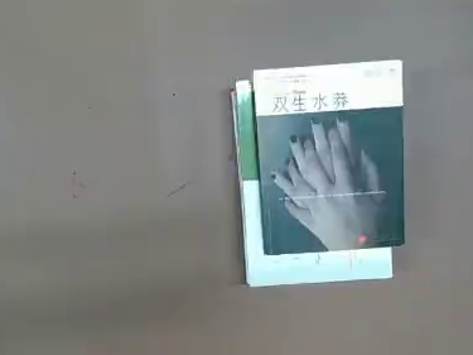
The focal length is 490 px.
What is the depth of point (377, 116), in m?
0.54
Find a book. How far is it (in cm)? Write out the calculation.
Location: (328, 118)
Opposite edges: (326, 65), (337, 251)
Apparent span = sqrt((337 - 326)^2 + (251 - 65)^2) = 186 px
Real span ≈ 20.9 cm
Depth = focal length * real span / apparent span = 490 * 20.9 / 186 = 55.1 cm
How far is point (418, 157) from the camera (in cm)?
61.4
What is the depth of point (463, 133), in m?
0.61
